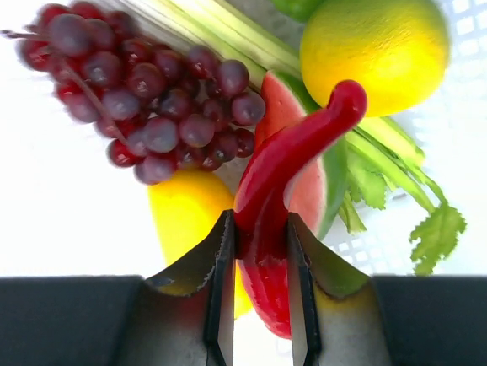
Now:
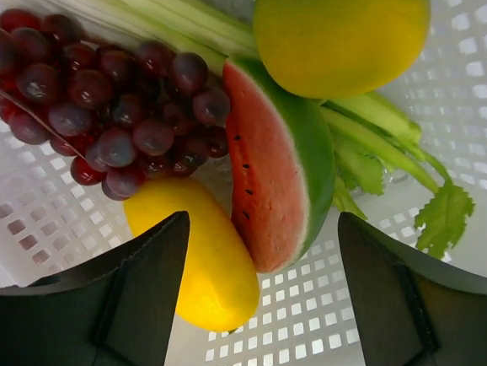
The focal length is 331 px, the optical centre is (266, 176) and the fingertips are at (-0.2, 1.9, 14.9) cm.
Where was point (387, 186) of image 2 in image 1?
[387, 202]
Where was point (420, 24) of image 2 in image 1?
[442, 65]
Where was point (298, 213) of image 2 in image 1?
[314, 214]
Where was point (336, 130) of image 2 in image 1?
[351, 147]
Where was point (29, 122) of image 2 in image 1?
[85, 102]
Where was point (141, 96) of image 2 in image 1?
[188, 93]
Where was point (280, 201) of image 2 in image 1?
[297, 202]
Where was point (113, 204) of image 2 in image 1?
[134, 188]
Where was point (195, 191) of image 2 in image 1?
[217, 187]
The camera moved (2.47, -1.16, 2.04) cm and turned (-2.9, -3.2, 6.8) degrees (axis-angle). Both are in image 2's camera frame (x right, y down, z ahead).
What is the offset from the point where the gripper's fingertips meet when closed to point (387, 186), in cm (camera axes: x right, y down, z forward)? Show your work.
In image 1: (387, 202)
Lens distortion: small
Without the rotation = (387, 202) rotated by (2.9, 3.2, -6.8) degrees = (409, 170)
Disparity in x = 409 - 387 = 22 px
Pixels from centre = 409 - 266 = 143 px
Depth = (focal length × move right - pixels from centre × move ahead) / disparity = (331 × 2.47 - 143 × 2.04) / 22 = (817.57 - 291.72) / 22 = 525.85 / 22 = 23.9 cm
Right of the camera = (x - centre x) × depth / focal length = (387 - 266) × 23.9 / 331 = 8.7 cm
Down from the camera = (y - centre y) × depth / focal length = (186 - 176) × 23.9 / 331 = 0.7 cm
Offset = (right, down, depth) - fingertips = (8.7, 0.7, 23.9) - (-0.2, 1.9, 14.9) = (8.9, -1.2, 9.0) cm
Between the fingers? no
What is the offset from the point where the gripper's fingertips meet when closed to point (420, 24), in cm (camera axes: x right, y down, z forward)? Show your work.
In image 1: (442, 65)
Lens distortion: small
Without the rotation = (442, 65) rotated by (2.9, 3.2, -6.8) degrees = (454, 20)
Disparity in x = 454 - 420 = 34 px
Pixels from centre = 454 - 266 = 188 px
Depth = (focal length × move right - pixels from centre × move ahead) / disparity = (331 × 2.47 - 188 × 2.04) / 34 = (817.57 - 383.52) / 34 = 434.05 / 34 = 12.8 cm
Right of the camera ≈ 6.1 cm
Down from the camera ≈ -6.0 cm
Offset = (right, down, depth) - fingertips = (6.1, -6.0, 12.8) - (-0.2, 1.9, 14.9) = (6.3, -7.9, -2.1) cm
Between the fingers? no
